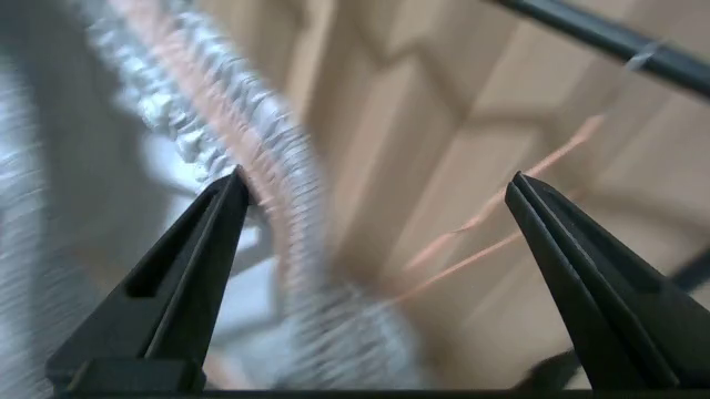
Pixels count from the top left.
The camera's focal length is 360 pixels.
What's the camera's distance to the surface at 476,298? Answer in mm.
It's about 567 mm away.

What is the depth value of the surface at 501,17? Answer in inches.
The camera is 14 in from the surface at 501,17.

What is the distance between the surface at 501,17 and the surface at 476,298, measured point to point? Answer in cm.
~40 cm

